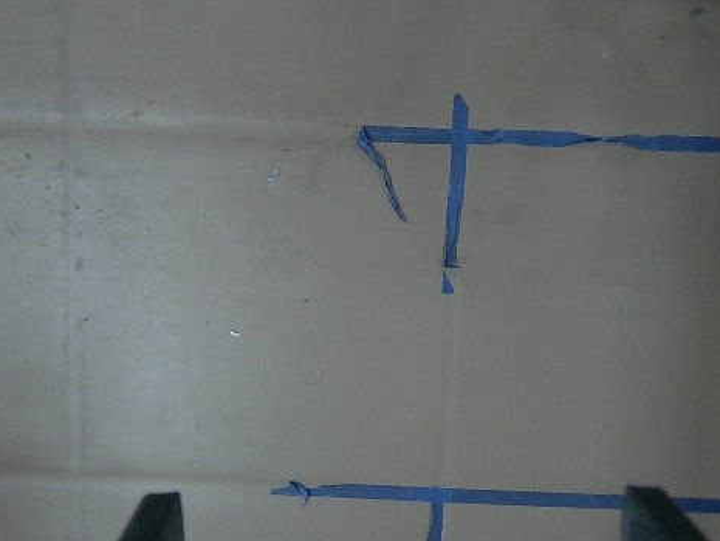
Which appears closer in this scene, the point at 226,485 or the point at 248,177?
the point at 248,177

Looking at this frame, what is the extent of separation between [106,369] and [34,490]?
0.10m

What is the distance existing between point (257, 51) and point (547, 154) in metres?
0.20

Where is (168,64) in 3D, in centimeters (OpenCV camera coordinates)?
(-12.2, -13.1, 45.1)

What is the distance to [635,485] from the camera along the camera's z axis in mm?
495

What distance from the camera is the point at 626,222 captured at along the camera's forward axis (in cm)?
46.7

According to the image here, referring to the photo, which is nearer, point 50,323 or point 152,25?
point 152,25

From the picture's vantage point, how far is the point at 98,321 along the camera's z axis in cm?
47.6

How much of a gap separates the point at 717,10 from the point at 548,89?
114 mm

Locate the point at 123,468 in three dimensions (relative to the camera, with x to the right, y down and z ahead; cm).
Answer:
(-16.1, 13.5, 49.2)

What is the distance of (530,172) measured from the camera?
462 millimetres

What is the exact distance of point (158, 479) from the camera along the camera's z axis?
494 mm

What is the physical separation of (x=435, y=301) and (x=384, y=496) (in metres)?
0.14

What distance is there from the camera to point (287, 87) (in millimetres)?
453

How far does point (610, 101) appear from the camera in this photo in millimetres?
455

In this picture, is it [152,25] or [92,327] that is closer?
[152,25]

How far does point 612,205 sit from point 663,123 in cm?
6.0

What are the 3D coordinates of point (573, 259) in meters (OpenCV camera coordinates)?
(0.139, -0.007, 0.471)

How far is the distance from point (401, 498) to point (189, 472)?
0.477 ft

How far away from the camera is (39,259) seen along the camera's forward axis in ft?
1.54

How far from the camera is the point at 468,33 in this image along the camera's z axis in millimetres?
449
